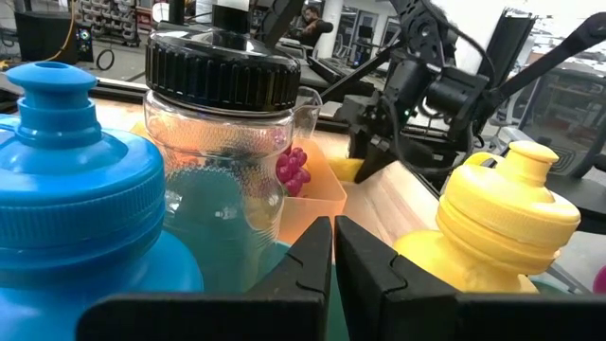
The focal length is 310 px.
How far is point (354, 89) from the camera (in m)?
0.813
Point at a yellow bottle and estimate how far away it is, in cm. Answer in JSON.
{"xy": [507, 223], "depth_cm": 11.8}
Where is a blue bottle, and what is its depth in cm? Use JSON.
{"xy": [87, 247], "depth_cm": 7.7}
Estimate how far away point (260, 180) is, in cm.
15.1
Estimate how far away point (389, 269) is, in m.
0.067
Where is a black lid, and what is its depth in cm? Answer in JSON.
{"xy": [213, 69], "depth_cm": 11.3}
